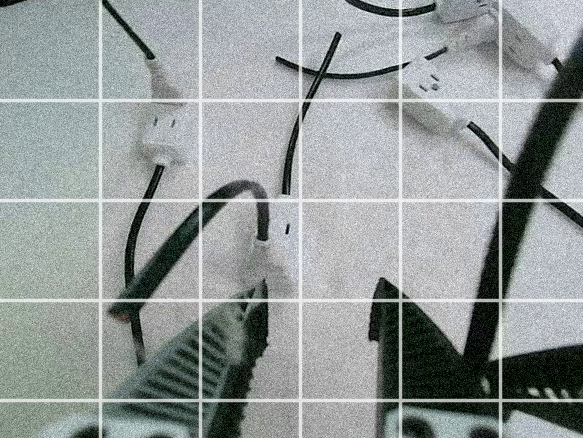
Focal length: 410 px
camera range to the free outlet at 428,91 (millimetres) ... 272
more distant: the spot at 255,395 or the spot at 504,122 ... spot at 504,122
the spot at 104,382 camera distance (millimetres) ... 226
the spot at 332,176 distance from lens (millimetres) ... 272
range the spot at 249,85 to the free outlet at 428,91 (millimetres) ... 129
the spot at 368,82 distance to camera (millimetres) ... 303
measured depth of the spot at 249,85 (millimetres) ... 309
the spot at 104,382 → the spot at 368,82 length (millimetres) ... 259
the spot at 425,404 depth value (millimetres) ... 81
